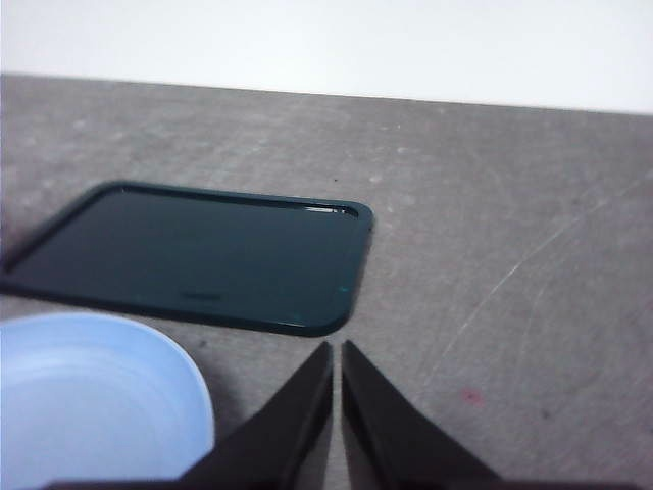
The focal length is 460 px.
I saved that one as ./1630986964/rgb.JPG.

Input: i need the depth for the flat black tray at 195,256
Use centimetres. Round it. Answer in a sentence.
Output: I'd say 35 cm.
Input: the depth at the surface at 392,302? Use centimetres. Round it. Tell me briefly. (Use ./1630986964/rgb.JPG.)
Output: 31 cm.
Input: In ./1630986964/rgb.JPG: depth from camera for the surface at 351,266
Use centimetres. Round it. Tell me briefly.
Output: Around 34 cm.
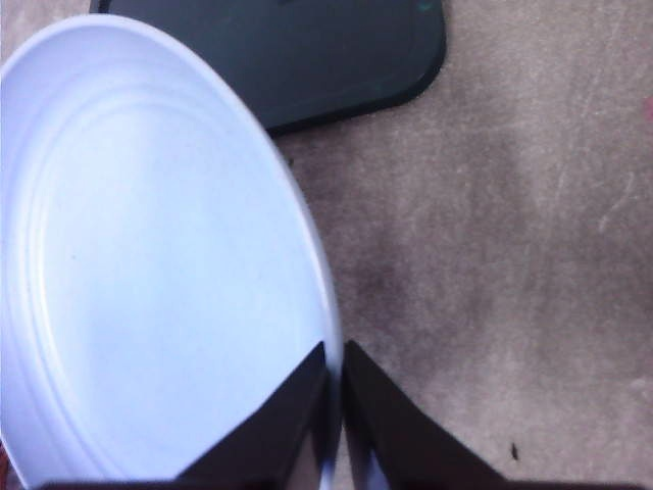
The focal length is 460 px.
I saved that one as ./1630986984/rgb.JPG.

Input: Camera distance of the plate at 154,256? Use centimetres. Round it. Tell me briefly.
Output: Looks like 17 cm.
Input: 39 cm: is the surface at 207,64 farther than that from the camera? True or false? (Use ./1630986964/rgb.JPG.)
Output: True.
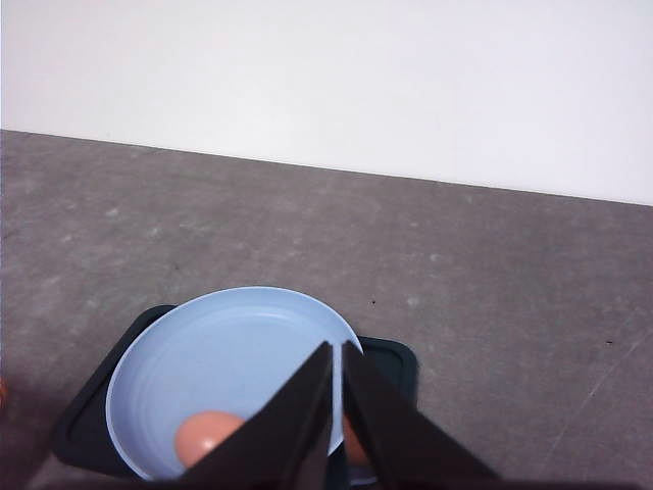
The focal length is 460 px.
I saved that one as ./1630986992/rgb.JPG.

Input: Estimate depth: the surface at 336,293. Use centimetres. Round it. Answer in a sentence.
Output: I'd say 49 cm.
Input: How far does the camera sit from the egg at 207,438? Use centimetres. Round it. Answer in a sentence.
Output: I'd say 30 cm.
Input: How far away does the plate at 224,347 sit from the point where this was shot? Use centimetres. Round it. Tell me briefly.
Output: Maybe 42 cm.
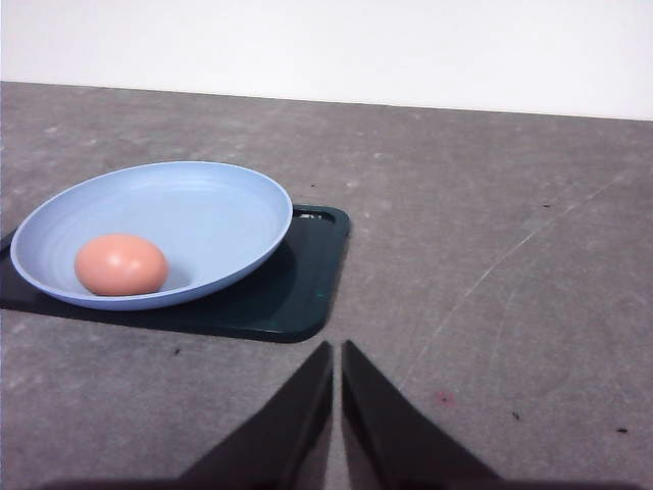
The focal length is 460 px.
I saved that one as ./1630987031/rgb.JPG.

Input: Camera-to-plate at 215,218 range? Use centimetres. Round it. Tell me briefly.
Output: 40 cm or so.
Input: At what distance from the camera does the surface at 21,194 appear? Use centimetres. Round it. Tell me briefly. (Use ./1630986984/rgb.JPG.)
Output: About 20 cm from the camera.
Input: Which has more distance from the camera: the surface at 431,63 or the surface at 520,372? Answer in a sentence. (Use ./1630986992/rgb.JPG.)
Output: The surface at 431,63 is more distant.
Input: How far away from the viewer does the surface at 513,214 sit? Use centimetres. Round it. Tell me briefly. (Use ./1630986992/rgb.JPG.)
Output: Around 63 cm.
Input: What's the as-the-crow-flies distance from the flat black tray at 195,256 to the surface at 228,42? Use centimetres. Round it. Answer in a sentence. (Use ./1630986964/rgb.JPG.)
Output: My estimate is 50 cm.
